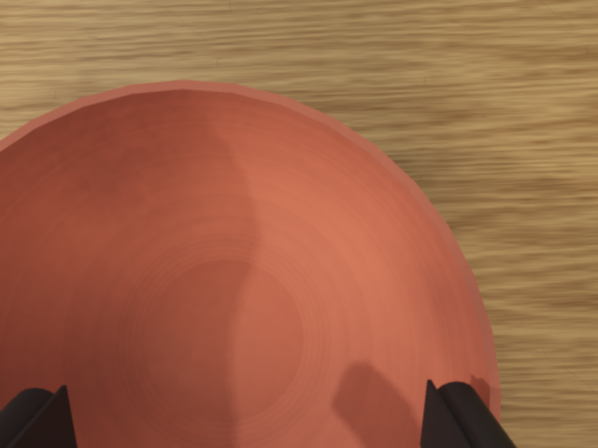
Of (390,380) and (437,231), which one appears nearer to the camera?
(437,231)

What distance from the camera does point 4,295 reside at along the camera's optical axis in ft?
0.442

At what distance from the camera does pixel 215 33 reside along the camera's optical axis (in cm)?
18.5

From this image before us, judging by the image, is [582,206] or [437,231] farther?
[582,206]

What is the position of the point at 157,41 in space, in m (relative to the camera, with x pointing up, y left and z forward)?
(0.094, 0.073, 0.185)

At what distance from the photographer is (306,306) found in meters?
0.166

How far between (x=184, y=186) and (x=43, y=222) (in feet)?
0.175

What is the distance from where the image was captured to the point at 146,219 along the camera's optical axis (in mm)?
158

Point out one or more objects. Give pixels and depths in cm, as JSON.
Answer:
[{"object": "bowl", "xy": [228, 275], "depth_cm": 16.9}]

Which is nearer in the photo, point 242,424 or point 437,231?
point 437,231

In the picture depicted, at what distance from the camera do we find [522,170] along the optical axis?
0.577ft

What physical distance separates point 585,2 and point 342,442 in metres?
0.243

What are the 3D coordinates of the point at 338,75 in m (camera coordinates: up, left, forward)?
(0.075, -0.020, 0.182)

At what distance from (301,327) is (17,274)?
115 millimetres

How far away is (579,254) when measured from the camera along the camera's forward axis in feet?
0.562

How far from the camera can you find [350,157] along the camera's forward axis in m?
0.116

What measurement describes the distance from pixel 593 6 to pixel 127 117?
231mm

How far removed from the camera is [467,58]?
0.598 feet
